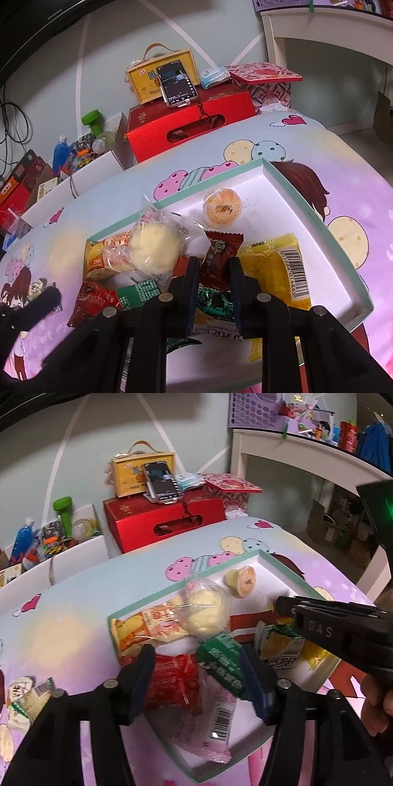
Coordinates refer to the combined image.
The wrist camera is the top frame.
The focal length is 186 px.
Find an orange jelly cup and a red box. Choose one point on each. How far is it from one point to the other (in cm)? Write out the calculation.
Orange jelly cup: at (222, 207), depth: about 21.0 cm
Red box: at (190, 130), depth: about 41.9 cm
Difference in the image plane: about 20.5 cm
Depth difference = 41.9 - 21.0 = 20.9 cm
Distance = sqrt(difference in the image plane^2 + depth difference^2) = sqrt(20.5^2 + 20.9^2) = 29.3 cm
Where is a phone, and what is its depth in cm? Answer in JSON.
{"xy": [177, 83], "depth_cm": 38.5}
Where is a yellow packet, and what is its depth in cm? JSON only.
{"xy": [277, 272], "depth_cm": 13.7}
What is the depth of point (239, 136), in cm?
32.5
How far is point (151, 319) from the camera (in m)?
0.062
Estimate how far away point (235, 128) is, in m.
0.349
